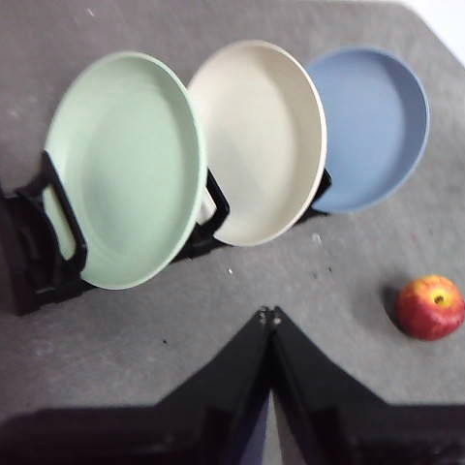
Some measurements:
**Question:** Estimate how much forward motion is left before the fingertips come level with the green plate at x=123, y=144. Give it in m. Reply in plain English.
**Answer:** 0.296 m.

**Question:** Determine the left-right offset of the apple at x=431, y=310 from the fingertips. Give it in m. Reply in plain English.
**Answer:** Looks like 0.178 m to the right.

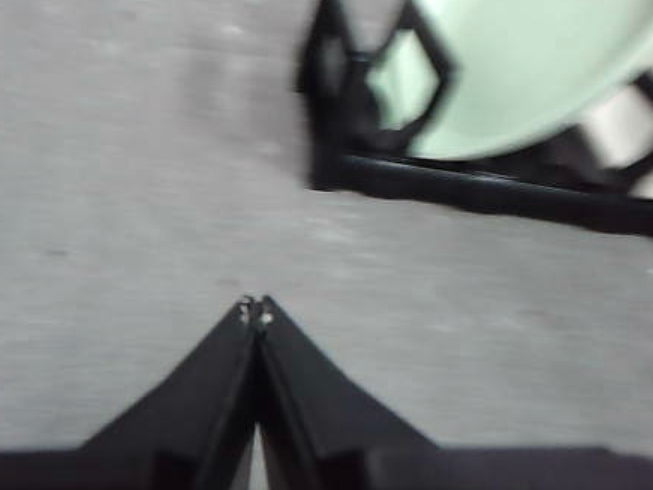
**Question:** Estimate how much forward motion is left before the fingertips come level with the green plate at x=548, y=8. Give it in m. Reply in plain English.
**Answer:** 0.277 m.

**Question:** Determine the left-right offset of the green plate at x=548, y=8 from the fingertips. Give it in m. Reply in plain English.
**Answer:** Looks like 0.164 m to the right.

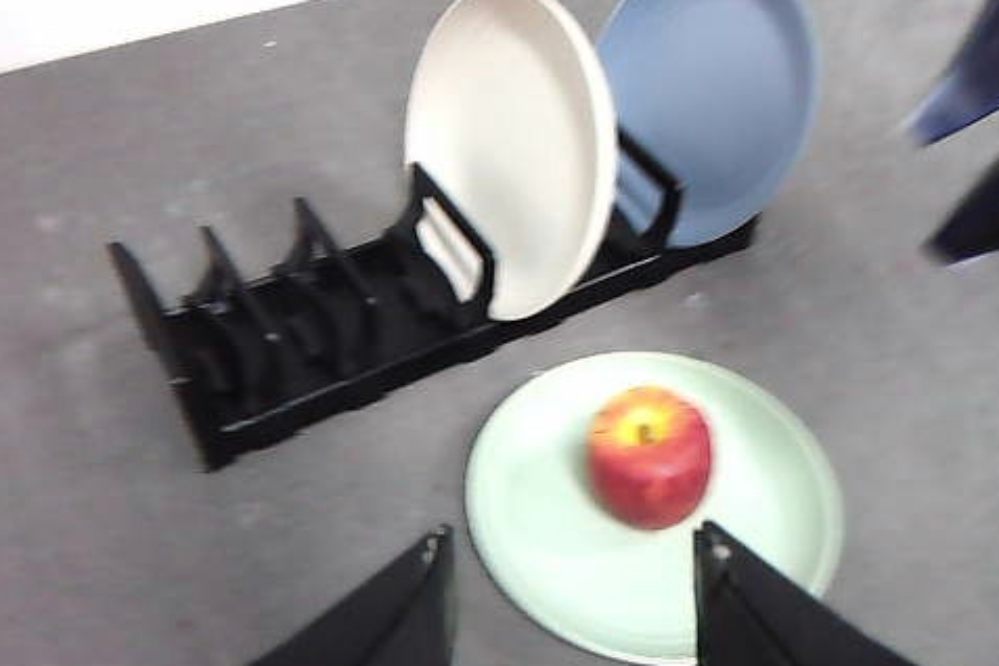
**Question:** Estimate how much forward motion is left before the fingertips come level with the green plate at x=606, y=583. Give it in m. Reply in plain English.
**Answer:** 0.317 m.

**Question:** Determine the left-right offset of the apple at x=648, y=436 from the fingertips. Give it in m. Reply in plain English.
**Answer:** Looks like 0.037 m to the right.

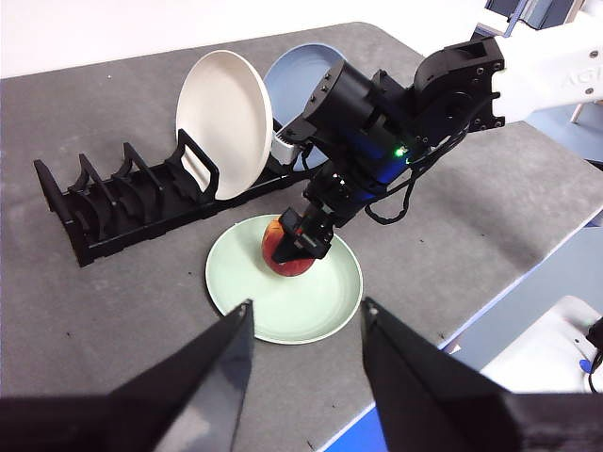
**Question:** Estimate how much forward motion is left before the fingertips come level with the apple at x=296, y=267. Give it in m. Reply in plain English.
**Answer:** 0.350 m.

**Question:** Determine the left-right offset of the apple at x=296, y=267 from the fingertips. Give it in m. Reply in plain English.
**Answer:** Looks like 0.015 m to the left.

